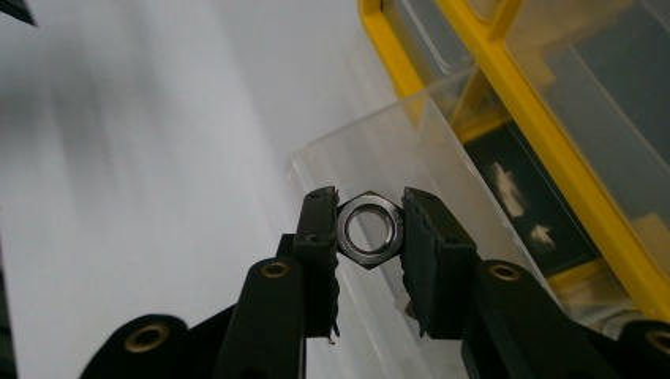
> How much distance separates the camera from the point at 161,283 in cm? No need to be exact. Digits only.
26
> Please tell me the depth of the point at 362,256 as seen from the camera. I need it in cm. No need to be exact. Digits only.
9
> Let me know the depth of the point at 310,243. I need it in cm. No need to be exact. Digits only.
8
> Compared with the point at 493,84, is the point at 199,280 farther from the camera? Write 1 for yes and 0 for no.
1
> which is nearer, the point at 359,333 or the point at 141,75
point at 359,333
